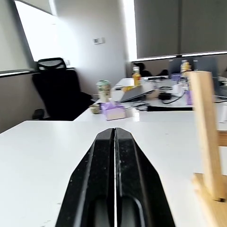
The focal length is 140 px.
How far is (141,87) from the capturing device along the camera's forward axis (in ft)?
3.482

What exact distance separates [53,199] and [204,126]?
30.9cm

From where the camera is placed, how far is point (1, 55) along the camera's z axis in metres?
1.384

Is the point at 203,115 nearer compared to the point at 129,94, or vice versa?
the point at 203,115

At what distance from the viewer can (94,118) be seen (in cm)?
70.3

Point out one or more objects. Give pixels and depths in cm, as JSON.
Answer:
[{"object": "legs", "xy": [205, 132], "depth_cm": 21.7}]

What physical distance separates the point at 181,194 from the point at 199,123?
0.153 meters

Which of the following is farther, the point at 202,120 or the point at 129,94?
the point at 129,94

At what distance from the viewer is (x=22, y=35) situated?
1.612 m

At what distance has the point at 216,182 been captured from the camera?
0.230 meters

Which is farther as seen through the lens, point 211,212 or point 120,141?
point 211,212

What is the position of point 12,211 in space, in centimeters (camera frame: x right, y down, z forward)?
(-19.7, 19.1, 26.3)

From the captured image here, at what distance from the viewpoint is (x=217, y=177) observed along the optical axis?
228 millimetres

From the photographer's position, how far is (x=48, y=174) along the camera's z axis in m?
0.356

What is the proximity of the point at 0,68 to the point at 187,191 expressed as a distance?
172.9 centimetres

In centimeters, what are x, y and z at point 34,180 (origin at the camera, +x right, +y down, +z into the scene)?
(-19.4, 16.5, 33.9)

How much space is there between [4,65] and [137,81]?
128.9 centimetres

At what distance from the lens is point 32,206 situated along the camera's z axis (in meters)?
0.274
